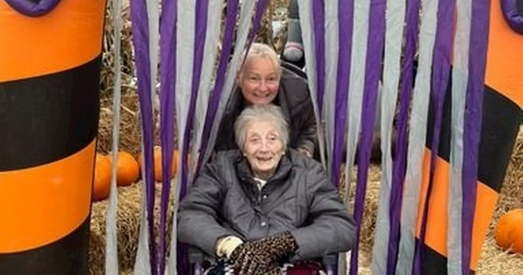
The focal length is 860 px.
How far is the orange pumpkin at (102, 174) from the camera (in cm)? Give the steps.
Opposite edges: (104, 154), (100, 200)
Real span: about 21.8 cm
Span in the image = sqrt((104 - 100)^2 + (200 - 154)^2) = 46 px
Depth = focal length * real span / span in the image = 860 * 21.8 / 46 = 407.6 cm
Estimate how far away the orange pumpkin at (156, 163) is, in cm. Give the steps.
Opposite edges: (137, 161), (178, 161)
Real span: about 20.1 cm
Span in the image = 178 - 137 = 41 px
Depth = focal length * real span / span in the image = 860 * 20.1 / 41 = 421.6 cm
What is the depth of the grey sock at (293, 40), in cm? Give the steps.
Opposite edges: (298, 19), (291, 61)
Real span: about 26.2 cm
Span in the image = sqrt((298 - 291)^2 + (61 - 19)^2) = 43 px
Depth = focal length * real span / span in the image = 860 * 26.2 / 43 = 524.0 cm
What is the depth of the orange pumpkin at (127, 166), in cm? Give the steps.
Opposite edges: (126, 151), (126, 185)
Real span: about 17.2 cm
Span in the image = 185 - 151 = 34 px
Depth = focal length * real span / span in the image = 860 * 17.2 / 34 = 435.1 cm
